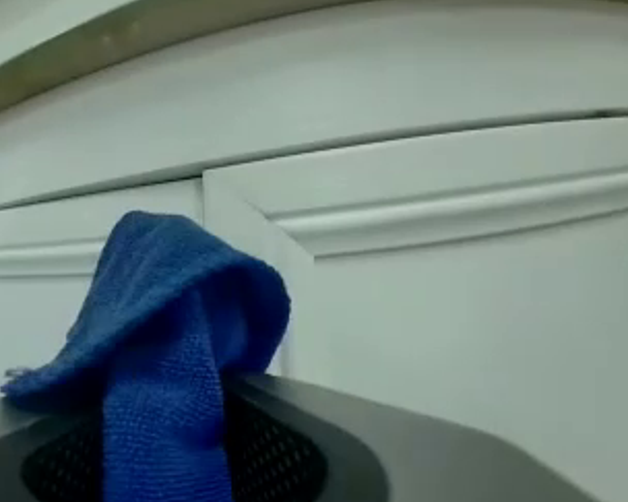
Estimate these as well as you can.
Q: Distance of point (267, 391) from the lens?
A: 8.5 centimeters, roughly.
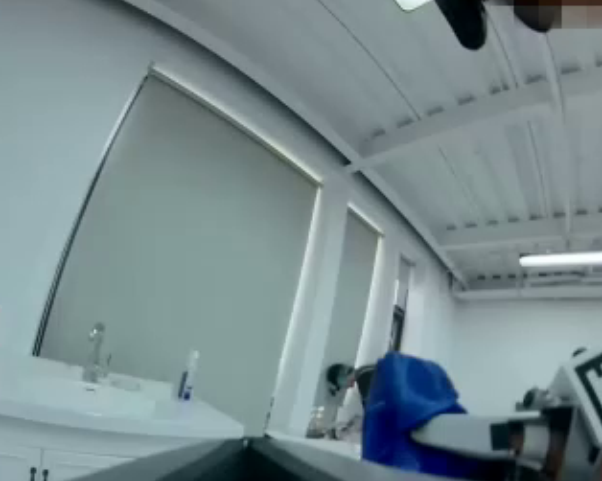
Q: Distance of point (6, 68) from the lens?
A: 86.4 centimeters, roughly.
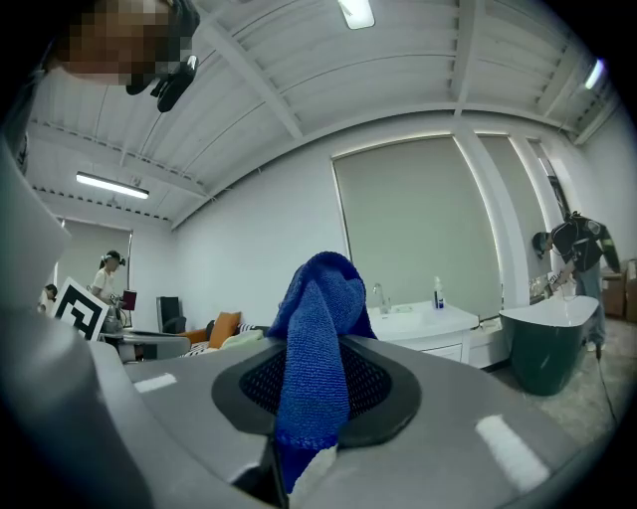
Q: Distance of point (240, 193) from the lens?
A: 200.9 centimeters, roughly.
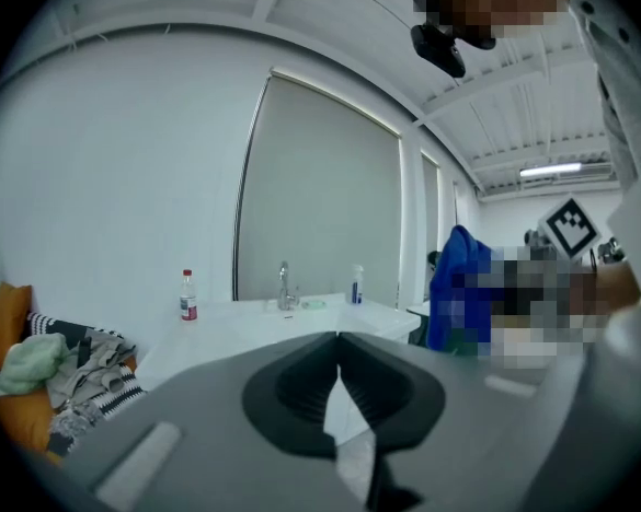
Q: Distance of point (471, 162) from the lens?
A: 205.8 centimeters, roughly.
